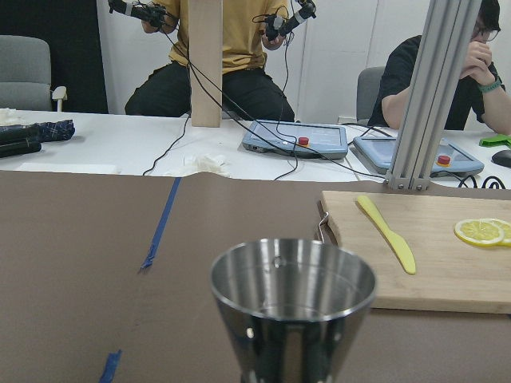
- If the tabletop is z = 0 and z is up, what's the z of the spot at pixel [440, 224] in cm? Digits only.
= 1.7
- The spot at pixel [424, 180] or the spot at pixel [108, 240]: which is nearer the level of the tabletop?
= spot at pixel [108, 240]
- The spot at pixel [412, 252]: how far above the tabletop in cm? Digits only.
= 1.7
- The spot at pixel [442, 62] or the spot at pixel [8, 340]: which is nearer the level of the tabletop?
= spot at pixel [8, 340]
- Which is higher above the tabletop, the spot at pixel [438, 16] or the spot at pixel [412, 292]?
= spot at pixel [438, 16]
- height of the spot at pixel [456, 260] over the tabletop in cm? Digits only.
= 1.7
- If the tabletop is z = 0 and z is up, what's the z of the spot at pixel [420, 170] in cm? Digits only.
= 4.3
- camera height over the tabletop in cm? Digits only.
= 28.3
